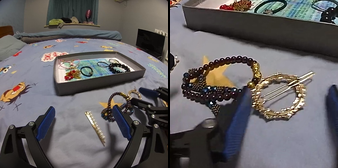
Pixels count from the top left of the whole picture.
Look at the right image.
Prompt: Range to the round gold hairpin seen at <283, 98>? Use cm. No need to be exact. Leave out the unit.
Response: 13

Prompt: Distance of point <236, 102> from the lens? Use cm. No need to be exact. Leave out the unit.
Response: 11

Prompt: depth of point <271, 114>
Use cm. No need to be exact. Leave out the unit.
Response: 12

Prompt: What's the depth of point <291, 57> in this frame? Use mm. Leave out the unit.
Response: 153

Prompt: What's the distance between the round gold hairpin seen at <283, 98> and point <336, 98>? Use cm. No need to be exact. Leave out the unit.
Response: 4

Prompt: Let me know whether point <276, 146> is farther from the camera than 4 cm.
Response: Yes.

